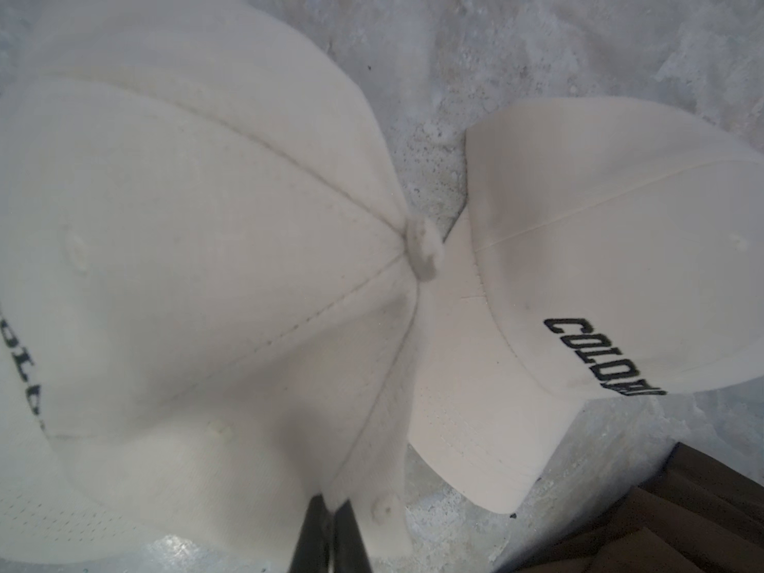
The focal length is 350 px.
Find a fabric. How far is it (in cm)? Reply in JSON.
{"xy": [637, 271], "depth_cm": 14.8}
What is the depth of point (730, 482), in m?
0.293
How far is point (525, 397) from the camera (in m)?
0.208
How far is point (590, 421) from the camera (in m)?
0.274
